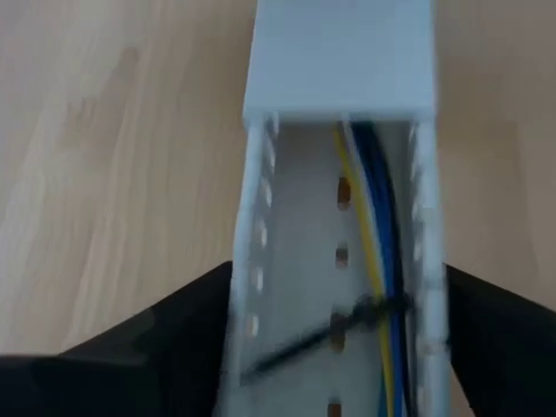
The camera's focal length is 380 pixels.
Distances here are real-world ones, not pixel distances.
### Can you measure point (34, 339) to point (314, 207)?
Roughly 4.7 inches in a straight line.

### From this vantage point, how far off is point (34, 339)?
5.9 inches, roughly.

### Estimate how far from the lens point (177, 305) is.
3.0 inches, roughly.

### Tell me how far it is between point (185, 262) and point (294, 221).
It comes to 1.8 inches.

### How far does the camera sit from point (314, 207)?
It's roughly 5.6 inches from the lens.

